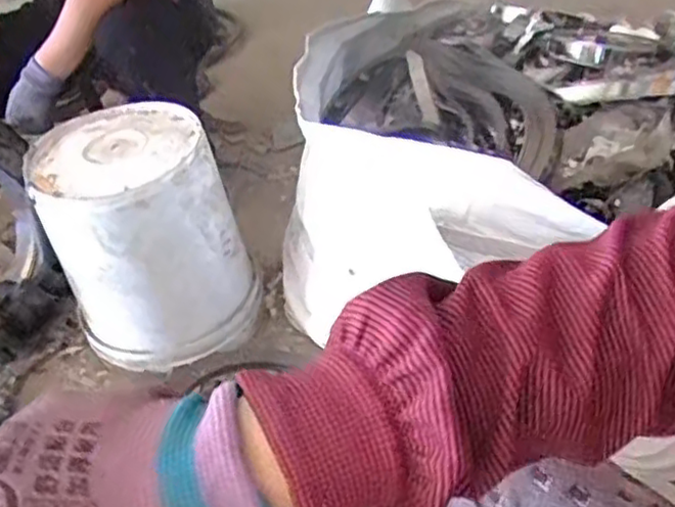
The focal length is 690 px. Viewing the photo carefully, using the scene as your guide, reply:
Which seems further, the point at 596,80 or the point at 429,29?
the point at 429,29

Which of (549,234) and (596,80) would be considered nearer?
(549,234)

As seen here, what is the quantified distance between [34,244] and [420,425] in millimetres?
1221

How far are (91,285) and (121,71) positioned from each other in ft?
1.357

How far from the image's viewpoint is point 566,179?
0.860 metres

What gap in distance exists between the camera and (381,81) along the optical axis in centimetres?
107.6

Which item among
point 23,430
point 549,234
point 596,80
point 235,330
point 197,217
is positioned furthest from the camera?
point 235,330

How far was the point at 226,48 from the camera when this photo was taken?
2131 millimetres

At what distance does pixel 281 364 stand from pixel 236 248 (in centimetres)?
20.4

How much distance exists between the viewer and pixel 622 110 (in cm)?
86.4

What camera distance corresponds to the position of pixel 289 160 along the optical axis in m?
1.627

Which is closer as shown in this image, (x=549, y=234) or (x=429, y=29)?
(x=549, y=234)

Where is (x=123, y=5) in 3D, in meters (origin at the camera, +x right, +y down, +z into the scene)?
(-0.373, -0.432, 1.201)

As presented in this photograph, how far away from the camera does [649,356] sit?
25.3cm

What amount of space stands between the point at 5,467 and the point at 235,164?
4.888 feet

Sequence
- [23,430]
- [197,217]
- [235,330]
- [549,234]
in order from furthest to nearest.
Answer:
[235,330] → [197,217] → [549,234] → [23,430]

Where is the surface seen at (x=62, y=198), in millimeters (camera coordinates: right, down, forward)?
(-377, -75, 947)

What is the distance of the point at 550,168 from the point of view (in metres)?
0.848

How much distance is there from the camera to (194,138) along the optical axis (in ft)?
3.357

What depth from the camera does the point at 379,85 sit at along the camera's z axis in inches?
42.77

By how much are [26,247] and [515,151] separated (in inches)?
36.21

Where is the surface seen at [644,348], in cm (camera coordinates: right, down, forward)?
(11.3, 3.5, 25.4)

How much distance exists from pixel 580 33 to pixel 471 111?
0.778ft
